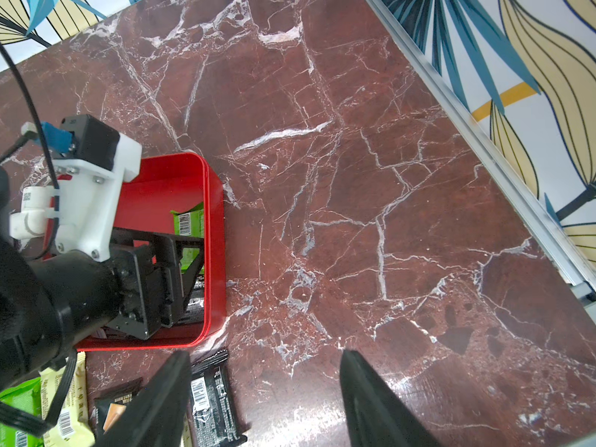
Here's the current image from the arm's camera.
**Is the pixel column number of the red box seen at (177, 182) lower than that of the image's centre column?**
Yes

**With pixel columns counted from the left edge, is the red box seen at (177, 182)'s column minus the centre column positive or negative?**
Negative

